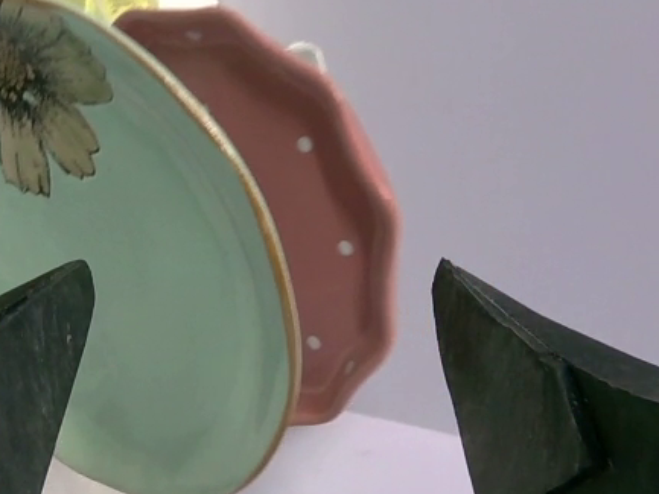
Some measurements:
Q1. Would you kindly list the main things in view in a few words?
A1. Mint plate, pink dotted plate, gripper fingers, white surface

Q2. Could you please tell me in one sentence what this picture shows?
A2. A mint green plate with a flower design and a gold-brown rim is between dark gripper fingers, in front of a wavy-edged pink plate with white dots.

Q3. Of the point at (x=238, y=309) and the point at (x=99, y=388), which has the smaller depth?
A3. the point at (x=238, y=309)

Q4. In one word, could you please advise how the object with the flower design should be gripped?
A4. Gently

